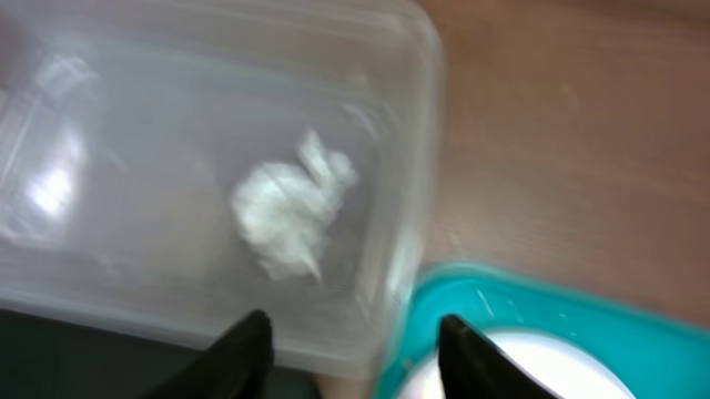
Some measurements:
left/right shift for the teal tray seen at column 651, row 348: Right: 8.4 inches
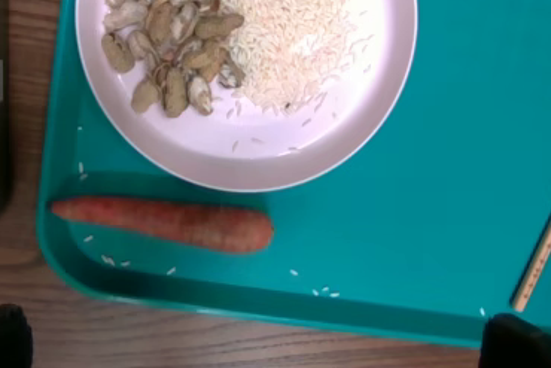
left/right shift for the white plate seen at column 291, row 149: Right: 0.8 inches
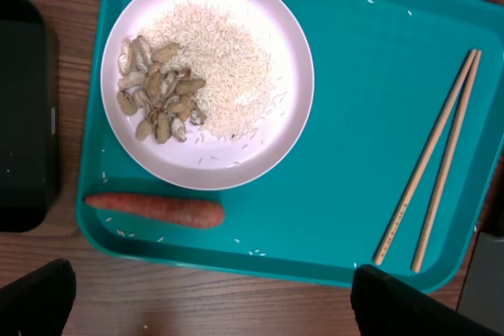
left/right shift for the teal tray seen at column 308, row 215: Right: 3.9 inches
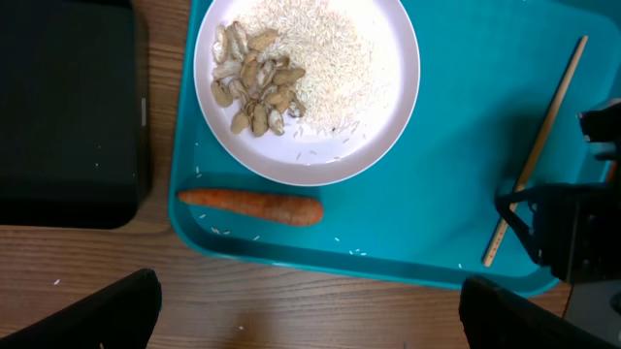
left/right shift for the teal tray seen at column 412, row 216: Right: 4.0 inches
